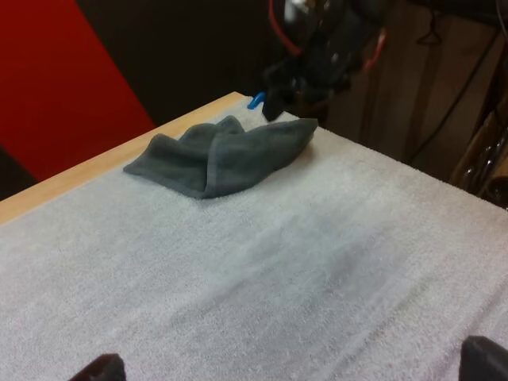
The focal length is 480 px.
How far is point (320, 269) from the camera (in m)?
0.510
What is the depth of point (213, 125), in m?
0.666
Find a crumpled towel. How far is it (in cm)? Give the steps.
Position in the image: (223, 155)
Edges: (143, 177), (313, 133)
Span in the image = √((313 − 143)² + (177 − 133)²) = 176 px
Actual span ≈ 22.6 cm
Distance from the camera = focal length × actual span / span in the image = 480 × 22.6 / 176 = 61.6 cm
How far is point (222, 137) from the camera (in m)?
0.604
